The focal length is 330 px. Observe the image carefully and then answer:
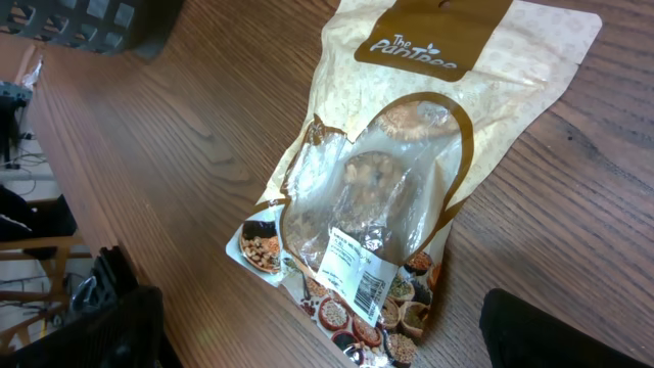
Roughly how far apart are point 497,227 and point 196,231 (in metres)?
0.262

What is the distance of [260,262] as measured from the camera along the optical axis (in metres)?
0.243

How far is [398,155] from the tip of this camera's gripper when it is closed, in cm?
11.8

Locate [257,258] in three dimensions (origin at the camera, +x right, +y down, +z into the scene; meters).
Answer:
(-0.049, 0.056, 0.244)

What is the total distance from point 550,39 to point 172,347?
40.0 cm

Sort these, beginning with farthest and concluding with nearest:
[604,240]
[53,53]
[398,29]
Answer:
[53,53] → [398,29] → [604,240]

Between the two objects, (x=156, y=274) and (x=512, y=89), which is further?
(x=156, y=274)

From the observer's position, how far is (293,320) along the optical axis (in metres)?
0.255

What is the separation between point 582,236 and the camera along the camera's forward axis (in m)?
0.163

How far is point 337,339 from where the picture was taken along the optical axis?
20.5cm

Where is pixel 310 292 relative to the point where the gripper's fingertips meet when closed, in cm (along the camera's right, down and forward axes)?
(-0.9, 3.8, 12.4)

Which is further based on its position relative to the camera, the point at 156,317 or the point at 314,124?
the point at 314,124

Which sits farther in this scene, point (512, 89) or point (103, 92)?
point (103, 92)

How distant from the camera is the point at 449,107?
0.576 ft

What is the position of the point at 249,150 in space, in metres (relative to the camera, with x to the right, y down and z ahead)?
(-0.065, -0.028, 0.289)

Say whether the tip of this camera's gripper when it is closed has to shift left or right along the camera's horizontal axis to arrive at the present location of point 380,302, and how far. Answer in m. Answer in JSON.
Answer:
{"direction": "right", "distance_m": 0.032}

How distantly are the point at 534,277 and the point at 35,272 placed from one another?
9.154 ft

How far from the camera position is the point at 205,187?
0.318m

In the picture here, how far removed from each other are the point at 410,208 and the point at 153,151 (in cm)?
30.5

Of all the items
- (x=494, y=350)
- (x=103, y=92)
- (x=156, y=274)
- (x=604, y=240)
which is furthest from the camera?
(x=103, y=92)

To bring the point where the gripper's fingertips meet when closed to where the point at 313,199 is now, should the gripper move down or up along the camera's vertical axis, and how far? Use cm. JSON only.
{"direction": "up", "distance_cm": 2.3}

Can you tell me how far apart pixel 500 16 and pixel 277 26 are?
0.565 ft

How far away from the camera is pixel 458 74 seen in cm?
17.6

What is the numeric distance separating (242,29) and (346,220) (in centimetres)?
21.0

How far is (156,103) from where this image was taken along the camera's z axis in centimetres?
37.0

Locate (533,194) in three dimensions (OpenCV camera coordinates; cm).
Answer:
(11.2, 0.6, 17.5)

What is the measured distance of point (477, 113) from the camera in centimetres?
17.3
